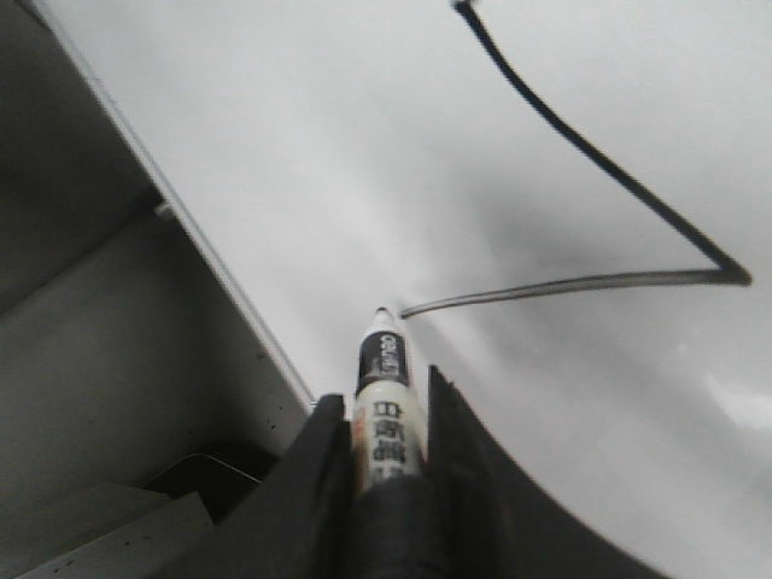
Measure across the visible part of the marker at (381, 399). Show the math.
Actual span ≈ 1.2 cm
Opposite edges: (356, 399), (416, 401)
Span in pixels = √((416 - 356)² + (401 - 399)²) = 60 px
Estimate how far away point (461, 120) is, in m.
0.169
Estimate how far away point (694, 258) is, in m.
0.133
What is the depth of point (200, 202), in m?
0.355
